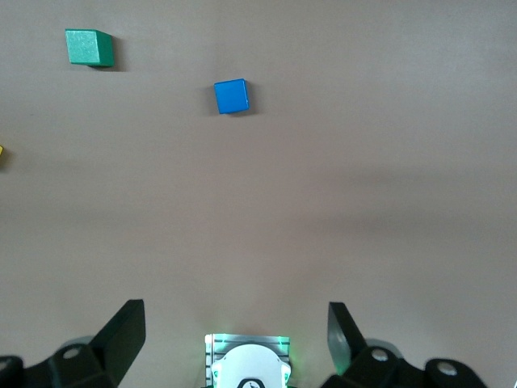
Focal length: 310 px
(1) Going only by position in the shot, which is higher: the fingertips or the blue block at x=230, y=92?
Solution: the blue block at x=230, y=92
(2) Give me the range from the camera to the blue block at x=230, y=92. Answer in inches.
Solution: 20.0
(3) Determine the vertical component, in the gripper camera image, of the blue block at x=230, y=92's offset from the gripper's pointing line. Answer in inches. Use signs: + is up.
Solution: 7.3
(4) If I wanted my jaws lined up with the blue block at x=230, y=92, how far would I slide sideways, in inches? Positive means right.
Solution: -1.4
